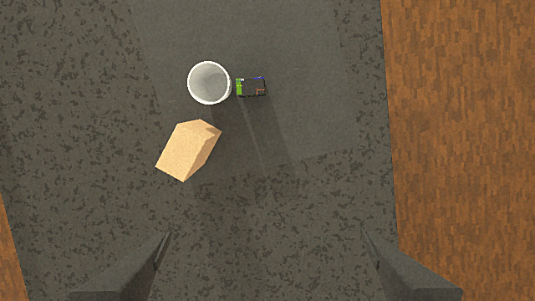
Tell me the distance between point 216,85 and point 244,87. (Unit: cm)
8

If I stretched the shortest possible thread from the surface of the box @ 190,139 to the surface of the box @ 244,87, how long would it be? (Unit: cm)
5

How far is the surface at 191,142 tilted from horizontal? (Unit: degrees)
0

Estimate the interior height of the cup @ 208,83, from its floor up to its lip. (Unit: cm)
6

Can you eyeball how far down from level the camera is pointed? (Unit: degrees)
82

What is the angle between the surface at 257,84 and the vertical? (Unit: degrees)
90

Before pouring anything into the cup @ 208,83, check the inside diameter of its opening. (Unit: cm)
4

